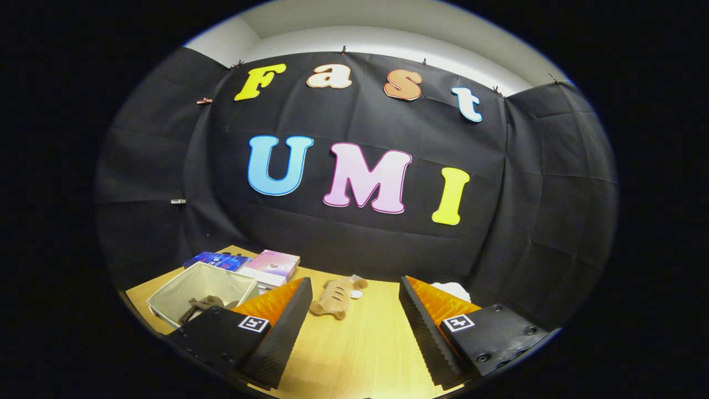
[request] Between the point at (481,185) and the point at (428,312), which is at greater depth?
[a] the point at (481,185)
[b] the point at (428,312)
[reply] [a] the point at (481,185)
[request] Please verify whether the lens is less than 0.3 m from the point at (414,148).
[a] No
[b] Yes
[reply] [a] No
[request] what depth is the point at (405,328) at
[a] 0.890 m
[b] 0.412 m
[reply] [b] 0.412 m
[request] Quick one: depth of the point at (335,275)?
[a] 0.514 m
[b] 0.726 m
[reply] [b] 0.726 m
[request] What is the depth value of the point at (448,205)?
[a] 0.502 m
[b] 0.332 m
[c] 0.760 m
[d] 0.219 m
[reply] [c] 0.760 m
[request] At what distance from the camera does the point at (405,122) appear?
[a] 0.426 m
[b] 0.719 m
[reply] [b] 0.719 m
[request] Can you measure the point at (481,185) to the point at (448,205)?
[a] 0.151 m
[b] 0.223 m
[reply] [b] 0.223 m
